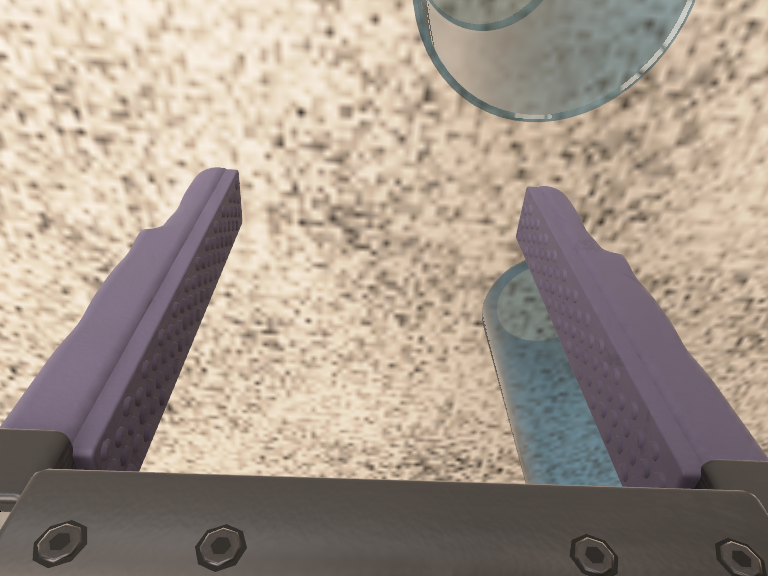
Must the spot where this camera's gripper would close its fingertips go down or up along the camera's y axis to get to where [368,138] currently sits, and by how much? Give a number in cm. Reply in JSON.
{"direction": "up", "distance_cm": 4.4}

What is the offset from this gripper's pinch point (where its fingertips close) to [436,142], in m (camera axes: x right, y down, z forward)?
(0.024, -0.042, 0.096)

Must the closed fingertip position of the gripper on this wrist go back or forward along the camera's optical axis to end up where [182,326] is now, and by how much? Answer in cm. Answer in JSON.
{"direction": "back", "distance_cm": 5.5}

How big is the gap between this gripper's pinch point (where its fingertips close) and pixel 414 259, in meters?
0.13

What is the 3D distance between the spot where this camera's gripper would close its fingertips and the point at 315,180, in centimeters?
11.3

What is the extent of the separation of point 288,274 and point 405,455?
0.521ft

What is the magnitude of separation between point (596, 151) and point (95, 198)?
0.24 m

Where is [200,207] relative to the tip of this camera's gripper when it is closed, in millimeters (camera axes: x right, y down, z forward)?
(-44, 5, -29)

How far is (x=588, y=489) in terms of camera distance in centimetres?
6.4

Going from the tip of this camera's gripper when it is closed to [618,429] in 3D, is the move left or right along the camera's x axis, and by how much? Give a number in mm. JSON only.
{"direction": "right", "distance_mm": 42}

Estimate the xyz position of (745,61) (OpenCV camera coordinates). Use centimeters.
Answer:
(15.5, -9.7, 24.5)

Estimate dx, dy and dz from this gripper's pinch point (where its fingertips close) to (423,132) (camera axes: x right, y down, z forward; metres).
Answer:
(0.018, -0.046, 0.093)

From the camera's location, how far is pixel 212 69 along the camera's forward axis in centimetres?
24.2

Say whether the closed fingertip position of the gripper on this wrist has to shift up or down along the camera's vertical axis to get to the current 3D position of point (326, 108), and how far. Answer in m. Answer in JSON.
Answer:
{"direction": "up", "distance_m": 0.055}

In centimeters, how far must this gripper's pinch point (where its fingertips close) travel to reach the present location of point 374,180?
10.9

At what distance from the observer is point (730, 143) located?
0.872 ft

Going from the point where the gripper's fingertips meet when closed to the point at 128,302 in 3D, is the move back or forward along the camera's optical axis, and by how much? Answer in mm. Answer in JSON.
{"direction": "back", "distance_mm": 63}

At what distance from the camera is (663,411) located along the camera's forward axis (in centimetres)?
9.1

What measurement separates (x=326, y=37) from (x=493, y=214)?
11.3cm

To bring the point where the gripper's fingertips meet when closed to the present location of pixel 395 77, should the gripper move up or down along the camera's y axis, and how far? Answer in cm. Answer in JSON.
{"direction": "up", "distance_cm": 6.6}
